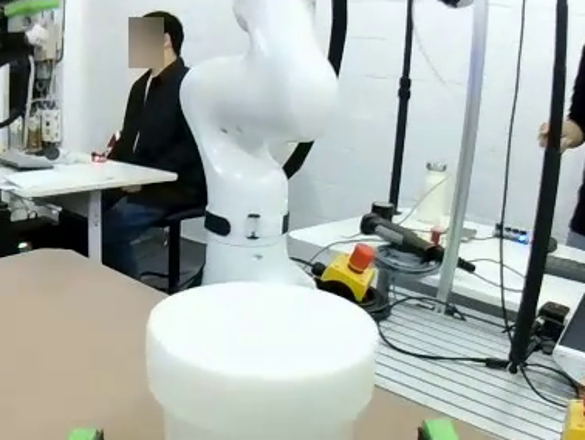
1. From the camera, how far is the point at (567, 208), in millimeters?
2314 mm
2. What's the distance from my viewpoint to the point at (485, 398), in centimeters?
67 cm
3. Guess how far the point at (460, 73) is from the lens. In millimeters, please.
2587 mm
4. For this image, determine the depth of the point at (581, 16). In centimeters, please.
222 cm
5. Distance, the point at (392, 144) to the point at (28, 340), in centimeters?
256 cm
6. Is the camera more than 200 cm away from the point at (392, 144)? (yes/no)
yes
